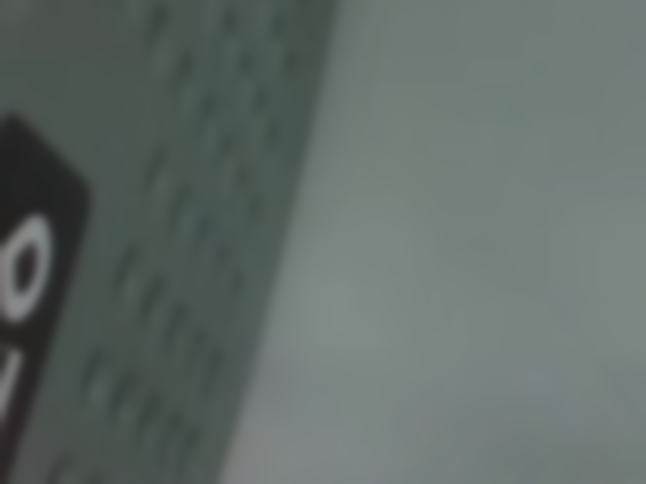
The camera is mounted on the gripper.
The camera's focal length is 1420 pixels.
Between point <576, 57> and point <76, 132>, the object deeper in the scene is point <576, 57>.
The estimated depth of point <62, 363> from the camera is 12.1 centimetres.
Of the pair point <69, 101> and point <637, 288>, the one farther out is point <637, 288>.
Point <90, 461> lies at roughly 13.4 centimetres from the camera.
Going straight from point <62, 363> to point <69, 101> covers 2.4 centimetres.
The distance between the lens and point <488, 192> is 21.1 centimetres.
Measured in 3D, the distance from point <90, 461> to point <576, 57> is 11.3 centimetres.
